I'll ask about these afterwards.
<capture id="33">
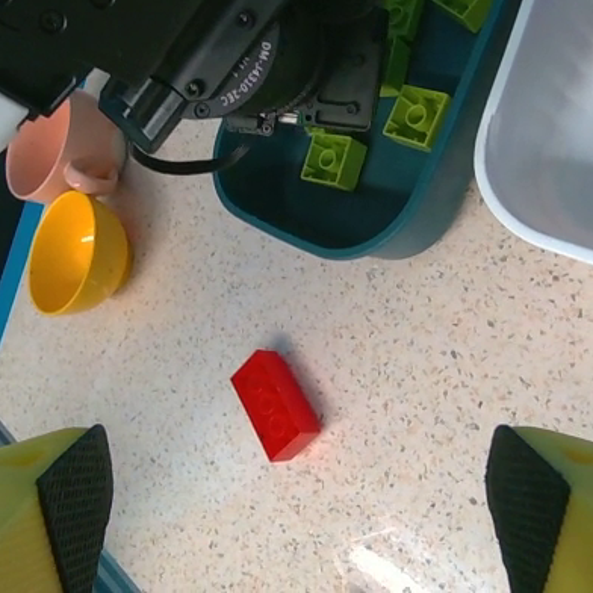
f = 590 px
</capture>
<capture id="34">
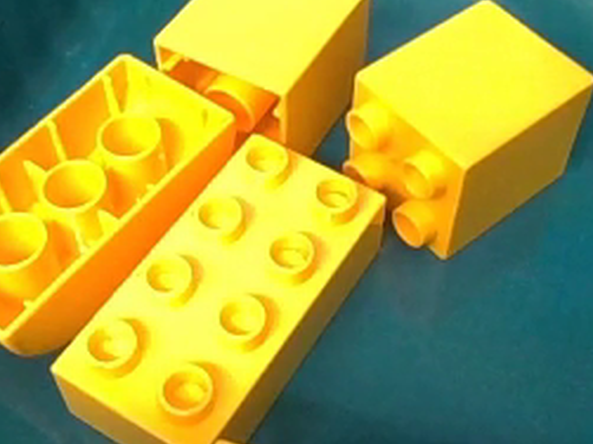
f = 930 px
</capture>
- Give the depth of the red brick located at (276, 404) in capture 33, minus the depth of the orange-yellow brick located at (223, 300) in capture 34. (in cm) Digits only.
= 20.4
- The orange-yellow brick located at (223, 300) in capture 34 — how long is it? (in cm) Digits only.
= 6.5
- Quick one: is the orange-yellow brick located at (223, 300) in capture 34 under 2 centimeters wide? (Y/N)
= N
